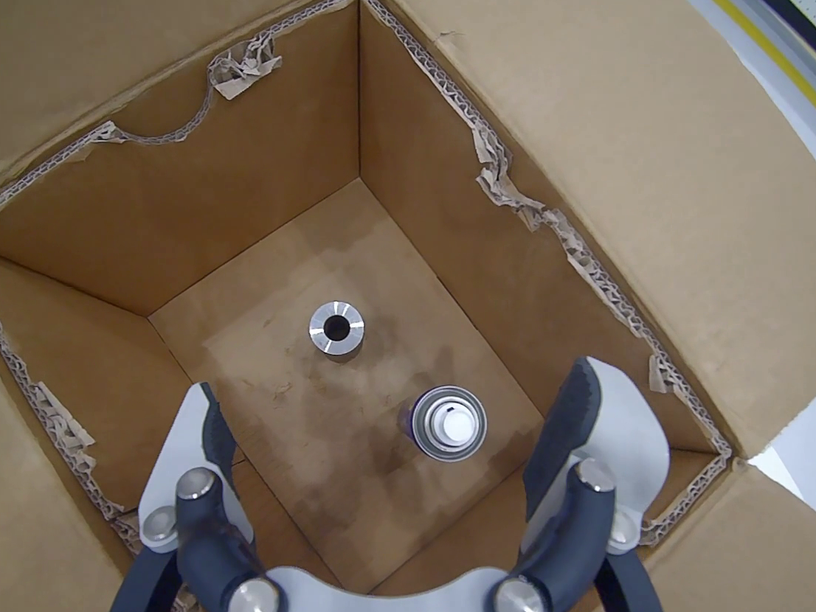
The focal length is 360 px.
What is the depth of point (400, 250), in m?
0.311
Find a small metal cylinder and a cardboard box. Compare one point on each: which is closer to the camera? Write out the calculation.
Small metal cylinder: at (336, 327), depth ~ 26.3 cm
Cardboard box: at (146, 232), depth ~ 21.2 cm
Depths: 21.2 < 26.3
Answer: cardboard box
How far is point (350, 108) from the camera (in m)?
0.229
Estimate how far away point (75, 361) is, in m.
0.176
